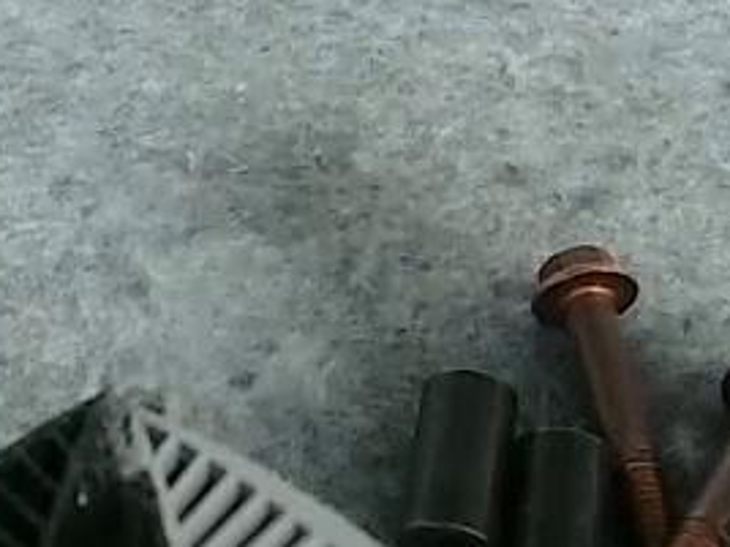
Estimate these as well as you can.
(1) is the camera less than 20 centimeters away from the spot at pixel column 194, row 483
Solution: yes
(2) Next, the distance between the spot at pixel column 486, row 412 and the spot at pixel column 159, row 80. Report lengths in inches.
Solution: 5.3 inches
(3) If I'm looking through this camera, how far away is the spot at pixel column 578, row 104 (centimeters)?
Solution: 30.5 centimeters
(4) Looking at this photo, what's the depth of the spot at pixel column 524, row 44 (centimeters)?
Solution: 32.0 centimeters
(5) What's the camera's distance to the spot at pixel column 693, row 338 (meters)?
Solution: 0.259 meters
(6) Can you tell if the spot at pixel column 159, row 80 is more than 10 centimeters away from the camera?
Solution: yes
